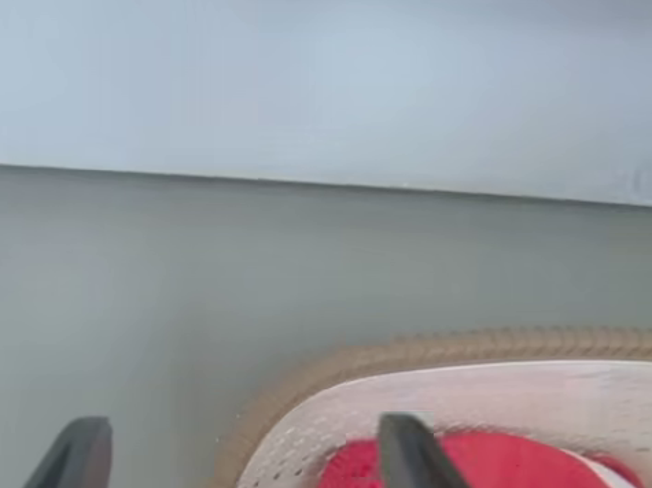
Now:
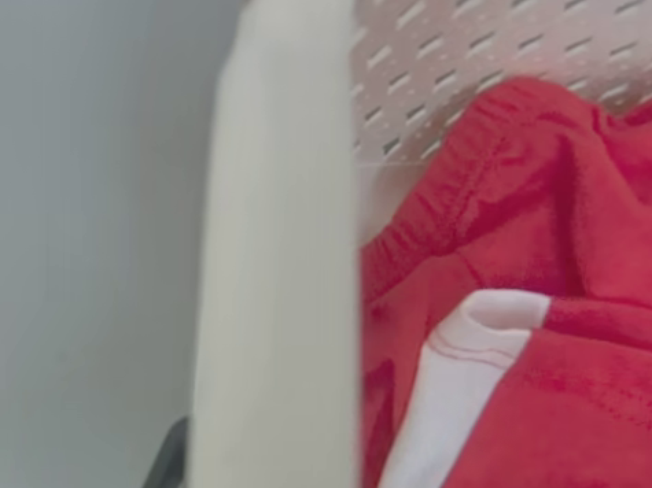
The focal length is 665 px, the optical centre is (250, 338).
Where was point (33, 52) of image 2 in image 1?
[83, 416]
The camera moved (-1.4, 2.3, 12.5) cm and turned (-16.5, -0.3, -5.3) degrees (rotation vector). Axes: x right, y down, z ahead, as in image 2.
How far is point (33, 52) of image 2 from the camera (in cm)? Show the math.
Same point in image 1: (83, 416)
Lens distortion: small
Without the rotation = (83, 416) rotated by (16.5, 0.3, 5.3) degrees = (87, 207)
Parallax in y = 207 - 52 = 155 px
Pixels from centre = 207 - 338 = -131 px
Depth = (focal length · move down - pixels from centre · move ahead) / parallax = (665 · 2.3 - (-131) · 12.5) / 155 = (1529.5 - (-1637.5)) / 155 = 3167 / 155 = 20.4 cm
